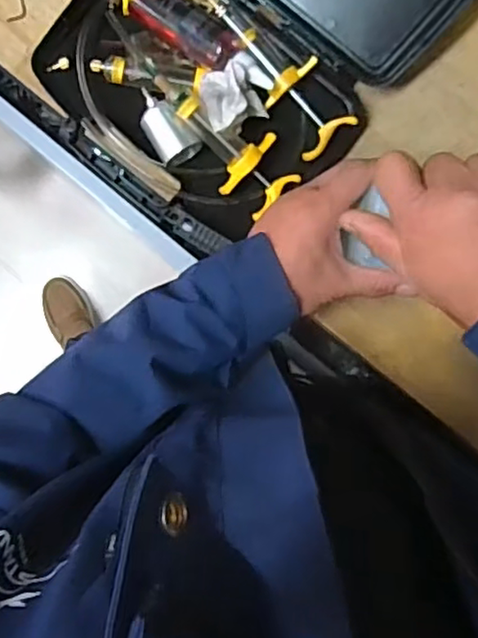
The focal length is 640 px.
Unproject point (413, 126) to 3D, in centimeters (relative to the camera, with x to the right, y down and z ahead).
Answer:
(16.3, -18.6, 62.7)

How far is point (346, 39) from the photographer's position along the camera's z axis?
1.939ft

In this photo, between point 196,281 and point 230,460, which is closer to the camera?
point 230,460

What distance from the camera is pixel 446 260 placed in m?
0.39

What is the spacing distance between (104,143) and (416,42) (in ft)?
0.95

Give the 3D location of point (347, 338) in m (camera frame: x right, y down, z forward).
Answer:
(0.099, 0.016, 0.625)

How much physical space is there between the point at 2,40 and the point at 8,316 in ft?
3.37

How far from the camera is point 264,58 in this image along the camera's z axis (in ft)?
1.85

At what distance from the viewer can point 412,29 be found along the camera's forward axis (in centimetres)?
58.2

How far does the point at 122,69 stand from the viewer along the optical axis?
1.828 ft

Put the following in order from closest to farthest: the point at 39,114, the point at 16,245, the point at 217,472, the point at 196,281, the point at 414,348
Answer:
the point at 217,472 → the point at 196,281 → the point at 414,348 → the point at 39,114 → the point at 16,245

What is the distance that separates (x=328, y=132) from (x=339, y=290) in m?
0.17

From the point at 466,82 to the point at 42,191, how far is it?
3.527ft

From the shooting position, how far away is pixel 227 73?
0.53m

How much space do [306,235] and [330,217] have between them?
0.02 metres

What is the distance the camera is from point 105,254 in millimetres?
1511

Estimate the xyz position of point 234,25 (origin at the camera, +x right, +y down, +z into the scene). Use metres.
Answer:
(-0.005, -0.263, 0.561)

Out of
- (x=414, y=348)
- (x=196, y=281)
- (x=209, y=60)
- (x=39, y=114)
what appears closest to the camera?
(x=196, y=281)

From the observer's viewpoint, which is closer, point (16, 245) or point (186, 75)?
point (186, 75)

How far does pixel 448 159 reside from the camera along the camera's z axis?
1.374 ft

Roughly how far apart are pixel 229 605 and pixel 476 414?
1.679ft

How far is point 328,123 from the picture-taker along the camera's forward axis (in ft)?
1.88

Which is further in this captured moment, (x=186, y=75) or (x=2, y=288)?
(x=2, y=288)
